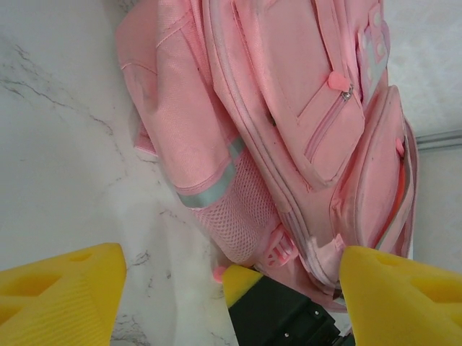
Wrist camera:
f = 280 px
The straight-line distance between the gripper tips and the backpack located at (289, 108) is 0.125 m.
